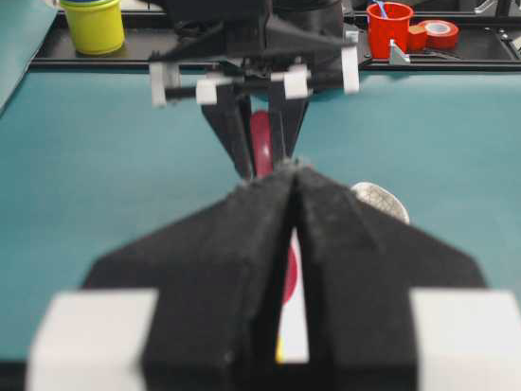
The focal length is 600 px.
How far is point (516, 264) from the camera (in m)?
0.525
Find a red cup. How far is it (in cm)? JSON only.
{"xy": [389, 28], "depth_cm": 84.0}
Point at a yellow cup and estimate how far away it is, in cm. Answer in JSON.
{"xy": [92, 14], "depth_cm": 82.3}
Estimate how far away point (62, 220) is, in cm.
56.9
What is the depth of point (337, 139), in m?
0.682
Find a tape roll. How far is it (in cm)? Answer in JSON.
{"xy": [440, 31], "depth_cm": 89.6}
